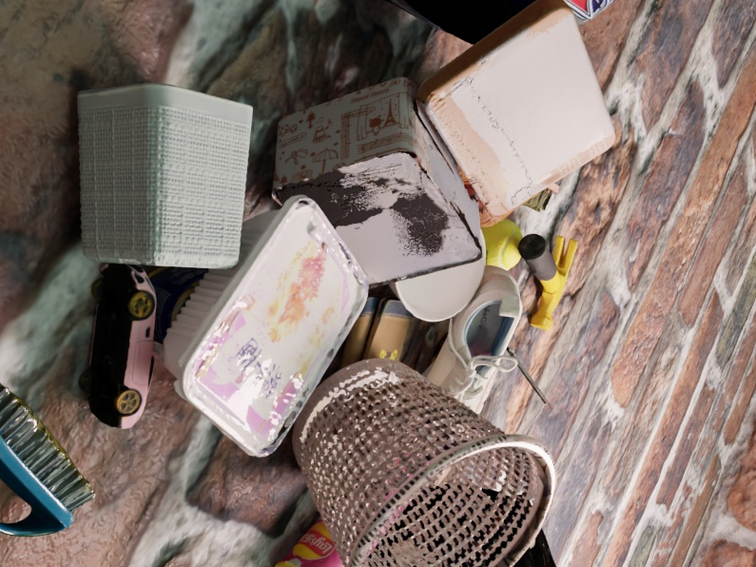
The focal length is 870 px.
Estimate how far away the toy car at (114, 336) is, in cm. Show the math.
Edge pixels: (135, 265), (109, 426)
True size ≈ 11.9 cm
Apparent size = √((135 − 109)² + (426 − 265)²) = 163 px
Distance = focal length × true size ÷ apparent size = 870 × 11.9 ÷ 163 = 63.5 cm
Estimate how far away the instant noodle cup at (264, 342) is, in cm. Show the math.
Edge pixels: (330, 223), (203, 415)
True size ≈ 17.5 cm
Apparent size = √((330 − 203)² + (415 − 223)²) = 230 px
Distance = focal length × true size ÷ apparent size = 870 × 17.5 ÷ 230 = 66.2 cm
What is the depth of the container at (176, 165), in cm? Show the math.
Edge pixels: (165, 84), (165, 266)
True size ≈ 12.3 cm
Apparent size = 266 − 84 = 182 px
Distance = focal length × true size ÷ apparent size = 870 × 12.3 ÷ 182 = 58.8 cm
